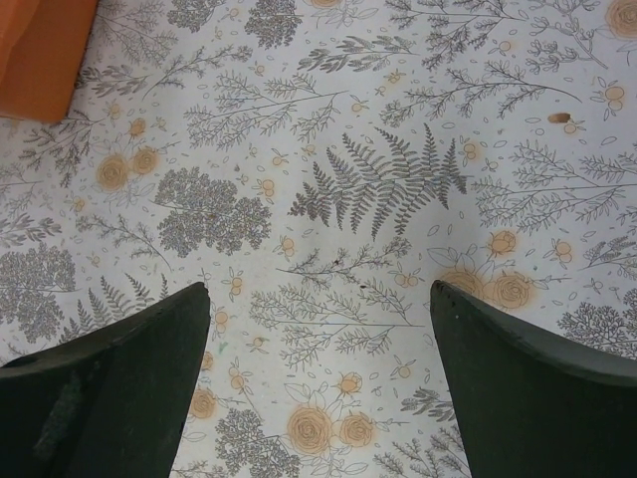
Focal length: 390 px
> how far away is the spot at (260, 287) from the spot at (92, 455)
[millimeters] Format: JSON
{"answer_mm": 285}
> What depth would a depth sensor at the camera report for the spot at (534, 299)? [millimeters] Format: JSON
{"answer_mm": 306}
> From where the camera stands, is the spot at (353, 450) or the spot at (133, 229) closer? Format: JSON
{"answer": "spot at (353, 450)"}
> Which is nearer to us in this shot, the spot at (198, 88) or the spot at (92, 455)? Format: JSON
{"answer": "spot at (92, 455)"}
> what is distance of the spot at (260, 287) to the camera
[millimeters] Format: JSON
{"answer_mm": 360}
